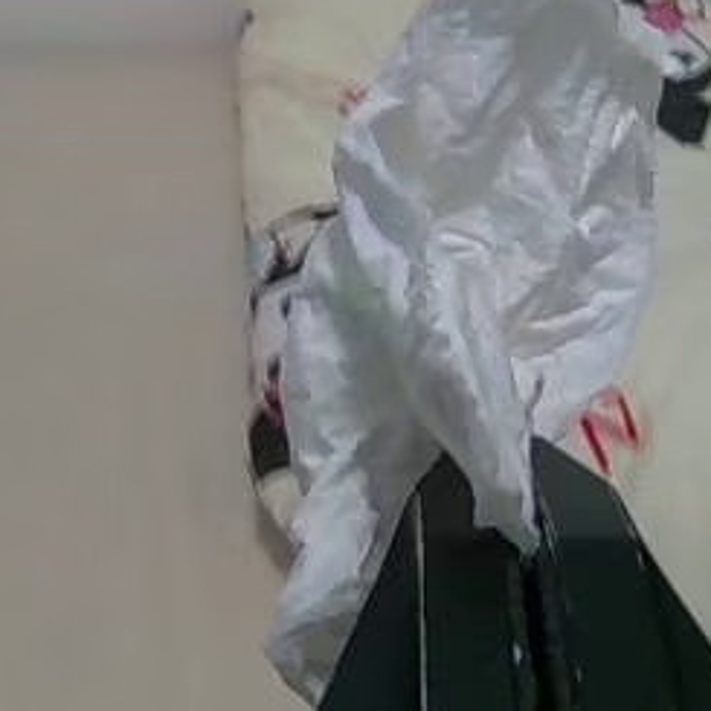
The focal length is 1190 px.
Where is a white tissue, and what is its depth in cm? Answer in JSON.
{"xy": [445, 346], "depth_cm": 9.5}
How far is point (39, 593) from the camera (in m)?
0.507
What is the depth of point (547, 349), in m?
0.117
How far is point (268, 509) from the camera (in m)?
0.525
